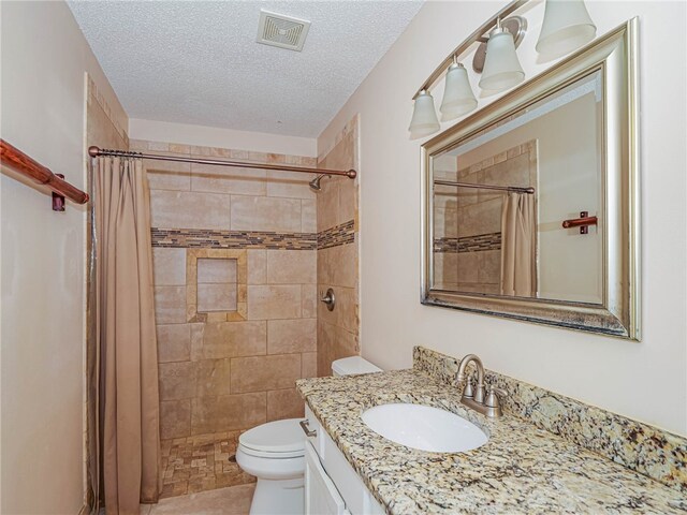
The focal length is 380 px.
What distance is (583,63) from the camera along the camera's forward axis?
925 millimetres

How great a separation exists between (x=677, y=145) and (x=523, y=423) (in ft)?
2.48

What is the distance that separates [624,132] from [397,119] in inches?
44.8

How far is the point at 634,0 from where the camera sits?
83cm

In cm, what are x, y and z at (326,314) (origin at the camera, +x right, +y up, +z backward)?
(-13, -44, -296)

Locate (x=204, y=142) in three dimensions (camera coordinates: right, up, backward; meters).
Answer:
(-1.09, 0.91, -3.01)

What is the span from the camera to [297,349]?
3.20 metres

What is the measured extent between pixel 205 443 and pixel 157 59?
257cm

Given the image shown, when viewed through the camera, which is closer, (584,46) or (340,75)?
(584,46)

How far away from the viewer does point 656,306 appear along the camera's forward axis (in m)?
0.78

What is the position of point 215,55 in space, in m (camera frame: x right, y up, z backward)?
(-0.67, 1.06, -2.00)

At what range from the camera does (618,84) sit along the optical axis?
0.85 m

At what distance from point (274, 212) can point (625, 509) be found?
9.29 ft

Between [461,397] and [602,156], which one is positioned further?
[461,397]

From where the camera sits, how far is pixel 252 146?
3141 millimetres

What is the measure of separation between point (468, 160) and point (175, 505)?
7.67ft

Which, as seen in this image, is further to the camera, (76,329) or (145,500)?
(145,500)

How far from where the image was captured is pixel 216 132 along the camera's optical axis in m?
3.04

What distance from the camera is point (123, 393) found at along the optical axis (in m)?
2.02

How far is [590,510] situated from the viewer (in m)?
0.68

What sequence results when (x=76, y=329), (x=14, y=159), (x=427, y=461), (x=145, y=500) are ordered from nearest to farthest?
(x=427, y=461), (x=14, y=159), (x=76, y=329), (x=145, y=500)

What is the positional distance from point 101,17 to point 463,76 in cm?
162

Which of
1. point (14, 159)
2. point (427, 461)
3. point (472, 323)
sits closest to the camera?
point (427, 461)
